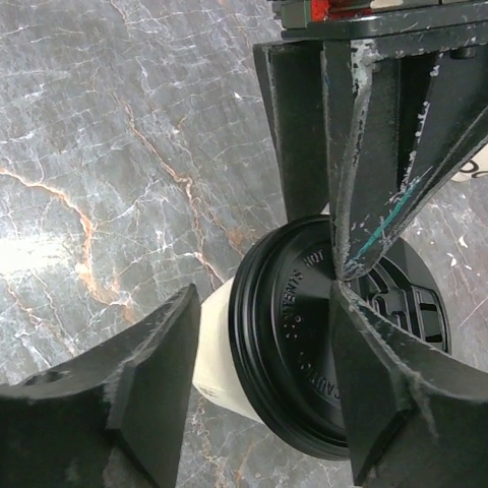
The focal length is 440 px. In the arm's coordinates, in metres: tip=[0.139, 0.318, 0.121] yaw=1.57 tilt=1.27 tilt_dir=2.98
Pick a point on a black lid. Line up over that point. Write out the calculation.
Black lid: at (281, 287)
Where the gripper would land: (263, 295)
Offset right in the picture ≈ 0.007 m
Offset up in the picture ≈ 0.003 m
Picture right, in the arm's axes = (cos(yaw), sin(yaw)) = (cos(1.57), sin(1.57)) = (0.001, 1.000)
Picture up, in the arm's axes = (-sin(yaw), cos(yaw)) = (-1.000, 0.001)
Move = offset right * picture right + offset up * picture up = 0.007 * (0.001, 1.000) + 0.003 * (-1.000, 0.001) = (-0.003, 0.007) m
New position = tip + move = (0.139, 0.318) + (-0.003, 0.007) = (0.136, 0.325) m
Length of the move = sqrt((-0.003)^2 + 0.007^2) = 0.008 m
Lined up to begin with (within 0.02 m)? 0.008 < 0.02, so yes
